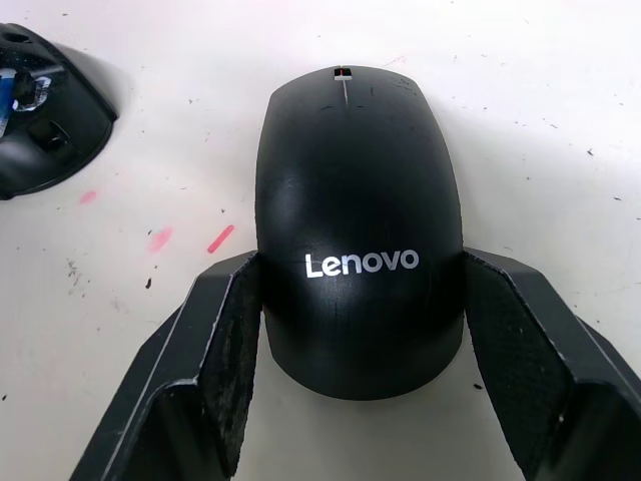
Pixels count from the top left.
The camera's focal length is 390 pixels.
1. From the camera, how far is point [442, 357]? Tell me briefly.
Somewhere near 3.7 inches.
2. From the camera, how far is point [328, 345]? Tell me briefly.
Somewhere near 3.3 inches.
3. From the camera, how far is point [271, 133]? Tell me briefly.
Somewhere near 4.5 inches.
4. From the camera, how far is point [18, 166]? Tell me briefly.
Somewhere near 5.2 inches.
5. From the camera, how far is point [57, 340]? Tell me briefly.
Somewhere near 4.3 inches.
